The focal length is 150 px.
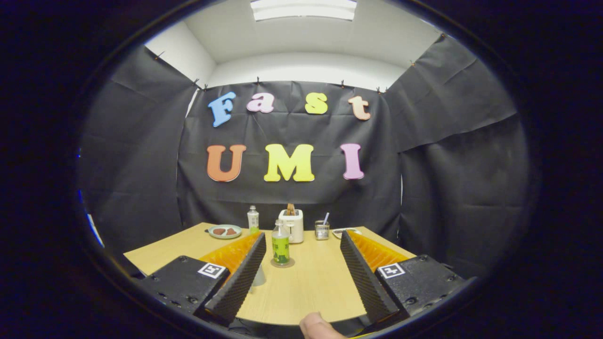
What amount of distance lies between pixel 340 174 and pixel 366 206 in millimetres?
331

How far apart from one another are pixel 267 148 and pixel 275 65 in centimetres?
112.1

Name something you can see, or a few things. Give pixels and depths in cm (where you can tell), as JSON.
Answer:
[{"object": "pale cup", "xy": [258, 277]}, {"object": "round coaster", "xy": [287, 265], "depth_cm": 44.6}, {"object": "wooden table", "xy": [311, 287]}, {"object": "white toaster", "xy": [293, 225], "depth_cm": 67.0}, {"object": "glass", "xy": [321, 230]}, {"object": "plate", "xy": [225, 231], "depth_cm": 69.4}]

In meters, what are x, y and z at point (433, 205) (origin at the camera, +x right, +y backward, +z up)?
(0.816, -0.686, -0.242)

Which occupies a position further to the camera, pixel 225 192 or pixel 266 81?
pixel 266 81

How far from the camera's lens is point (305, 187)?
0.995 meters

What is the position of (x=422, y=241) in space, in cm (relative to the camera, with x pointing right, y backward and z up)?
(80.8, -69.1, -54.9)

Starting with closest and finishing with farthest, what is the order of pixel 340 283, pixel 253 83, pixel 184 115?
1. pixel 340 283
2. pixel 184 115
3. pixel 253 83

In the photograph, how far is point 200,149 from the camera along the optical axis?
3.125 feet

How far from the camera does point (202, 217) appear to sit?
88.5 cm

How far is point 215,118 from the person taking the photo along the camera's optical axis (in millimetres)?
1004

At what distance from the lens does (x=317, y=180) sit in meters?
1.009

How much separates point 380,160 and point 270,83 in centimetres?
120.7

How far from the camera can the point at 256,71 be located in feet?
3.796

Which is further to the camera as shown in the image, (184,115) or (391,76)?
(391,76)

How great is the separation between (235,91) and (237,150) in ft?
2.240

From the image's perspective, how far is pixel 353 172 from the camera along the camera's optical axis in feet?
3.389

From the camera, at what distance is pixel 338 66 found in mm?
1251
